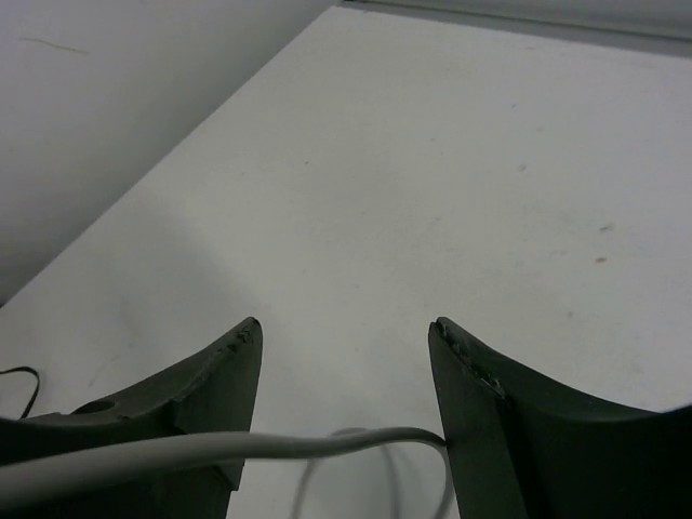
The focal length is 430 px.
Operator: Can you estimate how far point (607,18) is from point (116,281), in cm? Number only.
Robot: 62.5
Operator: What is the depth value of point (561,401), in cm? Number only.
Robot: 7.6
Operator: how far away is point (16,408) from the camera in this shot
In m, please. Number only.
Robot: 0.453
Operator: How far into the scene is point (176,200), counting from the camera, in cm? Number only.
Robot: 54.9
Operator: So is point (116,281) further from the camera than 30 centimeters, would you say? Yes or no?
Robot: yes
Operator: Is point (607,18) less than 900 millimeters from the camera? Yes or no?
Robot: yes
